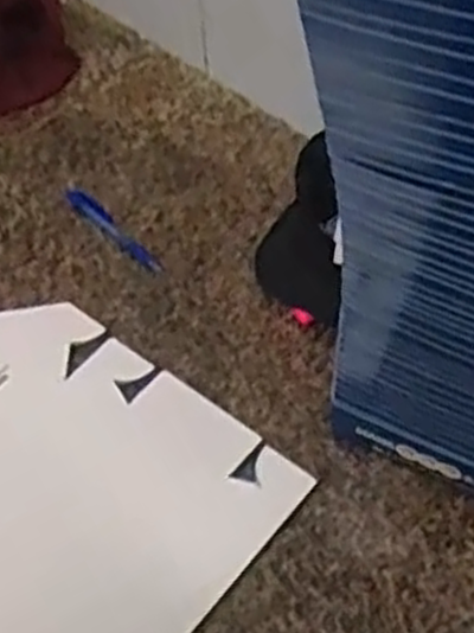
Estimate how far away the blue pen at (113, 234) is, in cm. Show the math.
Edges: (66, 188), (160, 270)
Physical size across the view ≈ 12.0 cm
Size in the image = sqrt((160 - 66)^2 + (270 - 188)^2) = 125 px
Focal length ≈ 930 px
Distance = focal length * physical size / size in the image = 930 * 12.0 / 125 = 89.3 cm
